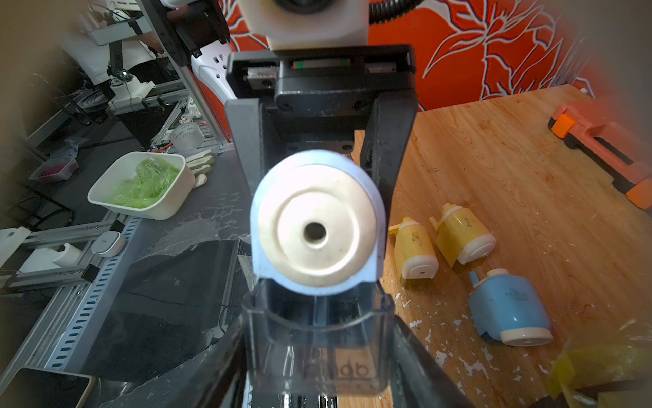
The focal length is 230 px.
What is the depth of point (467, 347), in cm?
31.7
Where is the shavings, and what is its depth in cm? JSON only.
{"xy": [469, 367], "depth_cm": 30.4}
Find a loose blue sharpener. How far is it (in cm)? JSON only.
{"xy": [507, 311], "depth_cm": 26.8}
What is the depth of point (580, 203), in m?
0.417
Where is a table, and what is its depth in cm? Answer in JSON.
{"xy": [511, 177], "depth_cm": 47.6}
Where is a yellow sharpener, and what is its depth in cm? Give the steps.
Position in the image: (414, 251)
Endpoints: (394, 249), (433, 247)
Size in the image = sqrt((433 - 394)^2 + (249 - 247)^2) = 39 px
Real size: about 5.6 cm
Distance = focal length * real size / size in the image = 230 * 5.6 / 39 = 33.0 cm
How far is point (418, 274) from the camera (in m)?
0.336
